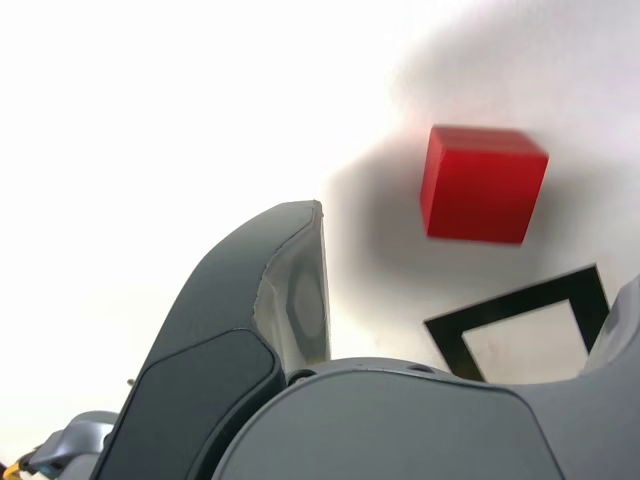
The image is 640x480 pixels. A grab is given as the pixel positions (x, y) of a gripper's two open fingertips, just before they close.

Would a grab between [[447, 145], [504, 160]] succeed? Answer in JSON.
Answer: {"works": false, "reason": "too_narrow"}

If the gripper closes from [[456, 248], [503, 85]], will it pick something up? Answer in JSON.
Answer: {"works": true}

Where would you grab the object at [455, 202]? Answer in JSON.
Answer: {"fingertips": [[455, 251], [474, 82]]}

